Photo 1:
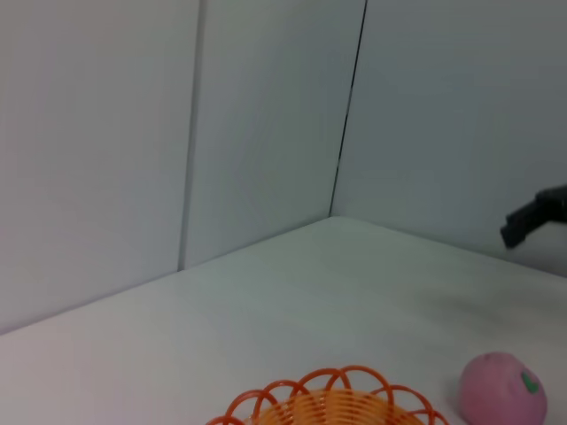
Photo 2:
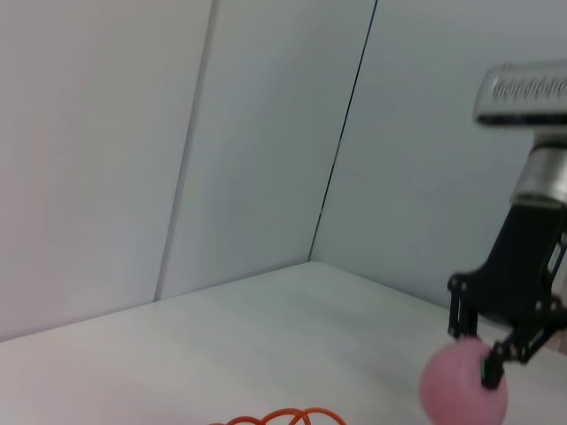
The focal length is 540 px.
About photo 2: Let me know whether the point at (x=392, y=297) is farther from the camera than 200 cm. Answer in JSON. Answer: {"result": false}
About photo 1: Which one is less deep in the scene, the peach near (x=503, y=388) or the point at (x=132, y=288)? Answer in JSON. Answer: {"result": "peach near (x=503, y=388)"}
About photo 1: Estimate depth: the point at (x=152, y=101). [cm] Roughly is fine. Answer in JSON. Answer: {"result_cm": 49}
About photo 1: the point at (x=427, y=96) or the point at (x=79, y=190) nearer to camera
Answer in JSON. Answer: {"result": "point at (x=79, y=190)"}
